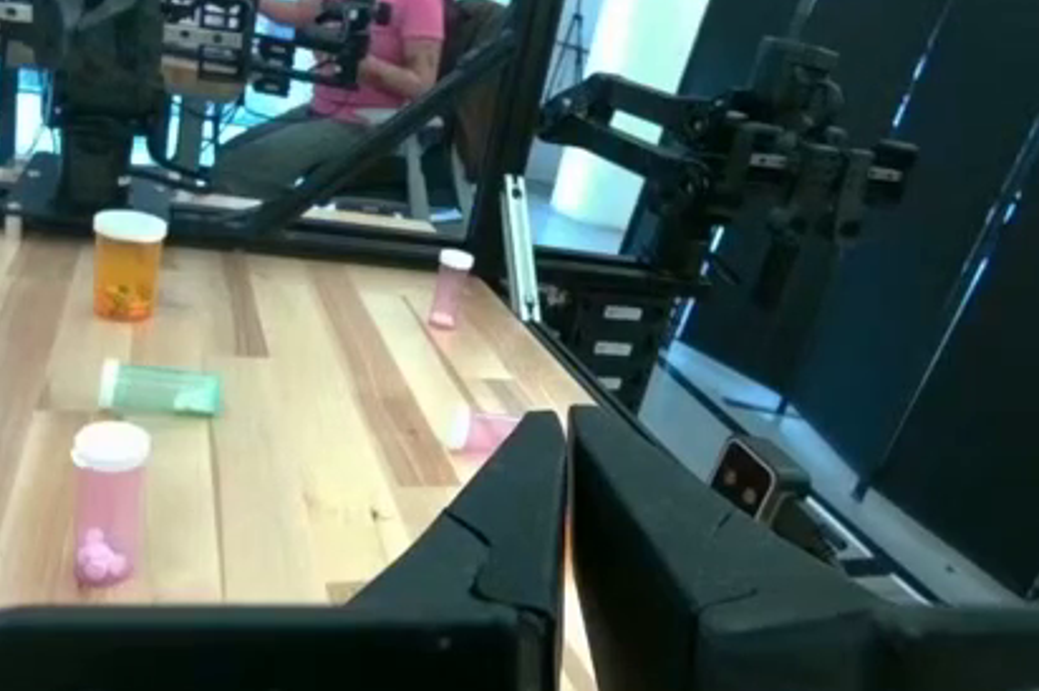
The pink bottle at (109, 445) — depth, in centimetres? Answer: Roughly 31.4 centimetres.
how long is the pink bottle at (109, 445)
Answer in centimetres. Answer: Looks like 6.7 centimetres.
